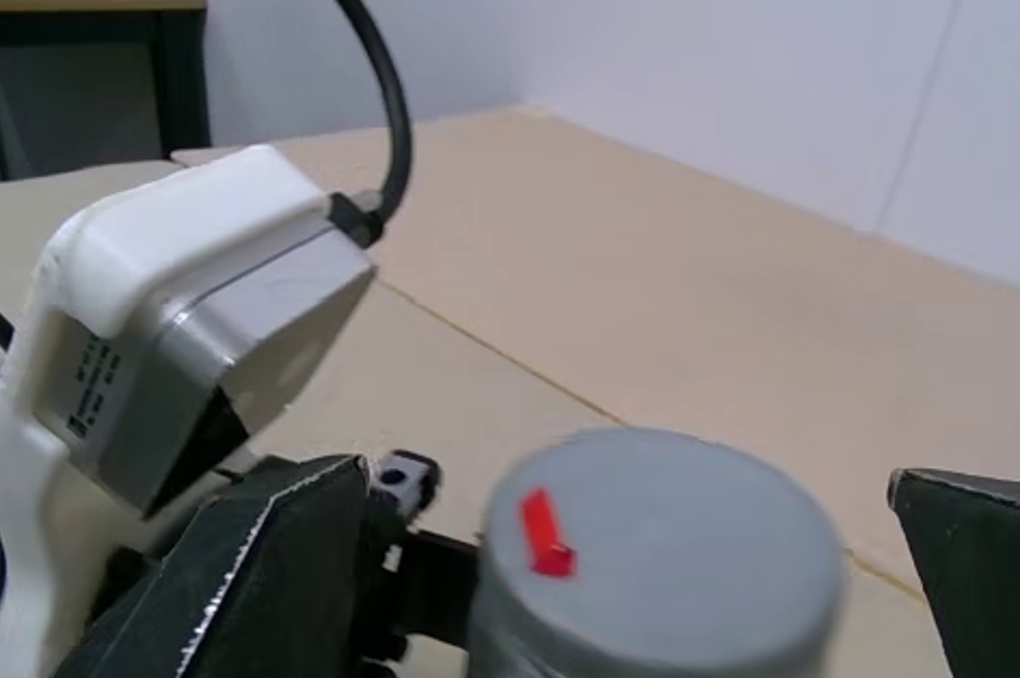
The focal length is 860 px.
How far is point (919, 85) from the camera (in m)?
0.634
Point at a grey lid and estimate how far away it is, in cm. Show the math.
Pixel: (651, 618)
Edges: (485, 547), (839, 591)
Size in the image = sqrt((839 - 485)^2 + (591 - 547)^2) = 357 px
Actual size ≈ 5.8 cm
Distance = focal length * actual size / size in the image = 860 * 5.8 / 357 = 14.0 cm
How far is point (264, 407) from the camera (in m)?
0.129
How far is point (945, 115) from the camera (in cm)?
62.8
